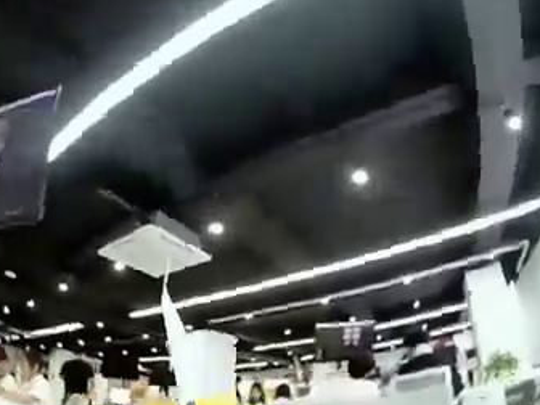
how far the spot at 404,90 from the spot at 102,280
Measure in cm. ~453.0 centimeters
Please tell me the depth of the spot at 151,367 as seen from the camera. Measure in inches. ~181.5 inches
